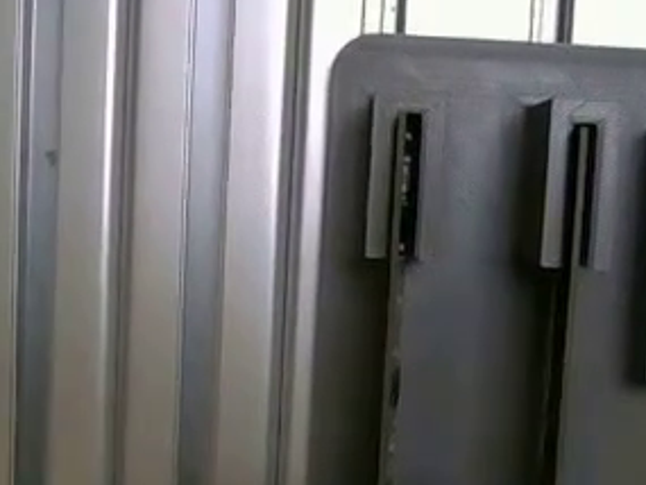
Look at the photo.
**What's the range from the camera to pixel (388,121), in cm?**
~18.3 centimetres

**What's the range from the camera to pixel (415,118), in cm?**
~18.3 centimetres

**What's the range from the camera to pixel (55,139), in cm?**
~21.6 centimetres

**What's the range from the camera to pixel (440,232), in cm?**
~20.6 centimetres

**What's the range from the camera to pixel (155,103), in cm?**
~21.4 centimetres

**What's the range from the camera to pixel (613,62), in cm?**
~20.4 centimetres

